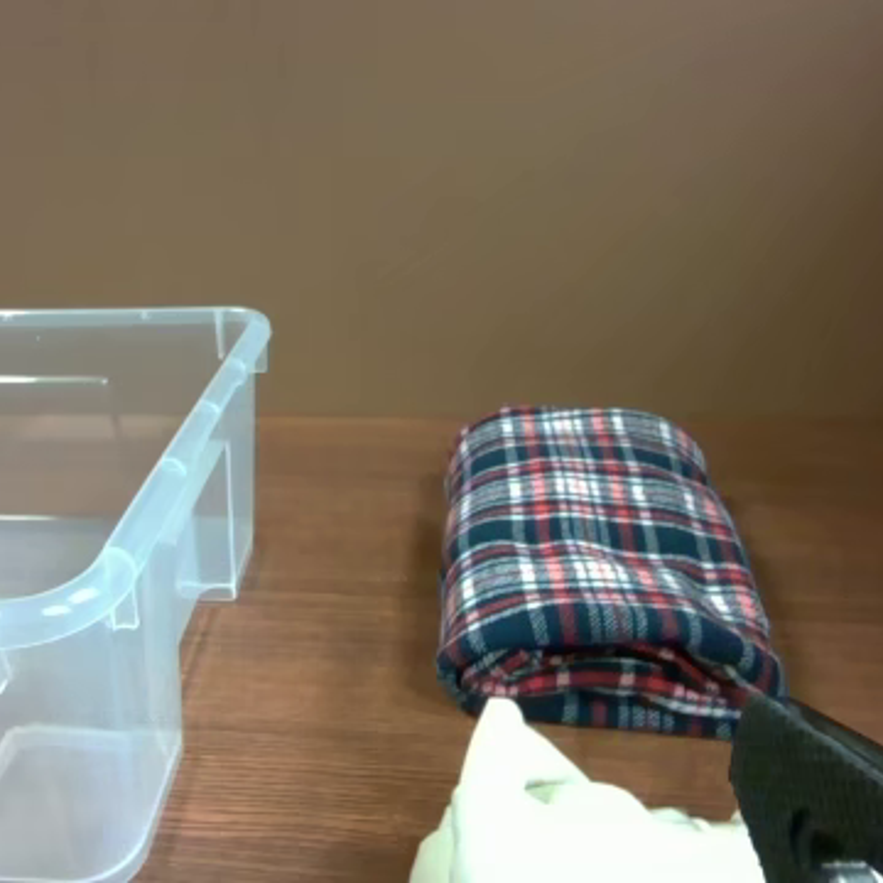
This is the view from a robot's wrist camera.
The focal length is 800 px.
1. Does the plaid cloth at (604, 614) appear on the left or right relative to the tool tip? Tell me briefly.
Right!
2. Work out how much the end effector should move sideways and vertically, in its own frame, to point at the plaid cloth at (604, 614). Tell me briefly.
The gripper should go 9.4cm to the right and 12.8cm down.
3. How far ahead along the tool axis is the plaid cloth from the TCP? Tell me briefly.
19.3cm along the approach axis.
